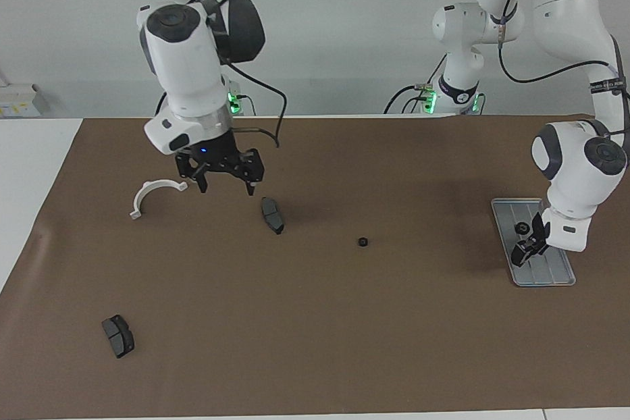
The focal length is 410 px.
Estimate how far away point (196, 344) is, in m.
0.849
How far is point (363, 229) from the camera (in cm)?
101.8
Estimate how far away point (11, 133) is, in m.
1.177
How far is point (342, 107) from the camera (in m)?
2.048
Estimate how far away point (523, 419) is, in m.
0.778
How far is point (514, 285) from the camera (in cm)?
93.6
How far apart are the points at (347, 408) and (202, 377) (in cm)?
28.8
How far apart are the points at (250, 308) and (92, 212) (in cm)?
48.5
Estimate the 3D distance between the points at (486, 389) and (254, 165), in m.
0.617
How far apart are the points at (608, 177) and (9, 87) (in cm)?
227.3
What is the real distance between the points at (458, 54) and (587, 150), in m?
0.614
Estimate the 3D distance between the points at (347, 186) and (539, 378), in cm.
60.6
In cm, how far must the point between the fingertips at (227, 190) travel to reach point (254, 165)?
11.0
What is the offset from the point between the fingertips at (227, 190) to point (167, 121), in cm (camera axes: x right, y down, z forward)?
-4.4, -9.9, -17.8
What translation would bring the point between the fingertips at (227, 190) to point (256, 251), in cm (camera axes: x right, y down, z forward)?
2.0, 14.2, 18.0
